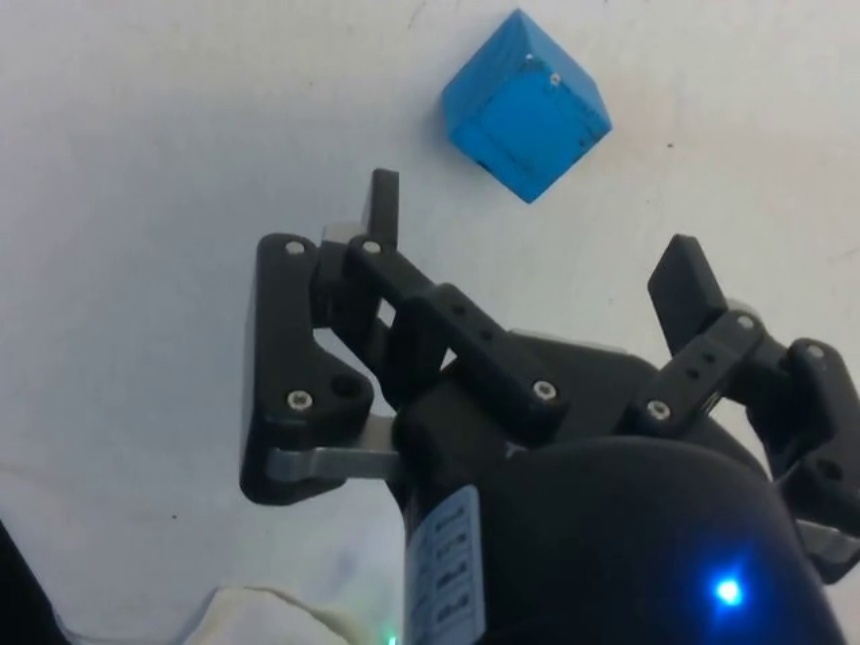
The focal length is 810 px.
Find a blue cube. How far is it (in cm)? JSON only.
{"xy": [524, 108], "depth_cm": 32.6}
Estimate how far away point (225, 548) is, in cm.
60.0
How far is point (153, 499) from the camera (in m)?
0.56
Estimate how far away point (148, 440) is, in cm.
52.3
